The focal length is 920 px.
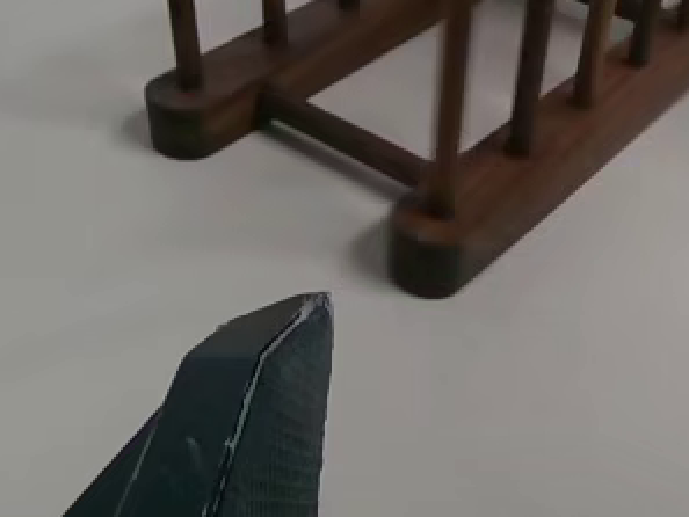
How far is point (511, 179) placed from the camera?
248 millimetres

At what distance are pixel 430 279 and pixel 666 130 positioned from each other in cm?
12.0

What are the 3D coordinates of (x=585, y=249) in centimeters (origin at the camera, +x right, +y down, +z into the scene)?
(6.8, -0.3, 25.3)

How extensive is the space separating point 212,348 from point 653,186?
0.734 feet

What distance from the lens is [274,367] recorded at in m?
0.083

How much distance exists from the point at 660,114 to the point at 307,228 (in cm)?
13.4

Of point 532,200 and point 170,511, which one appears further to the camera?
point 532,200

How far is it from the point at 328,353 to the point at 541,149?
0.553 ft

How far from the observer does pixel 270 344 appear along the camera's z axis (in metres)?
0.084

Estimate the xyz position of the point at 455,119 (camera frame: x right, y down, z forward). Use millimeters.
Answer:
(27, -34, 220)

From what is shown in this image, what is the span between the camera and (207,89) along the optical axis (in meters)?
0.284

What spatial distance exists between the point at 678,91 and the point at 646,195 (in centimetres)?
6.2

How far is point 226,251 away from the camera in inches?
9.90

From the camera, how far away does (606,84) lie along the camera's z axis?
0.949 feet

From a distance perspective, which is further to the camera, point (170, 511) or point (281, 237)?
point (281, 237)

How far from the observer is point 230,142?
29.0 cm

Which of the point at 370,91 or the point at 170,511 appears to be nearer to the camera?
the point at 170,511

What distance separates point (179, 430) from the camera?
73mm

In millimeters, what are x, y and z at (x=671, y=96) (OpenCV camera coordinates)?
(115, -57, 310)

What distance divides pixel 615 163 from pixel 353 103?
0.293ft

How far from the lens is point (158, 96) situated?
28.0cm
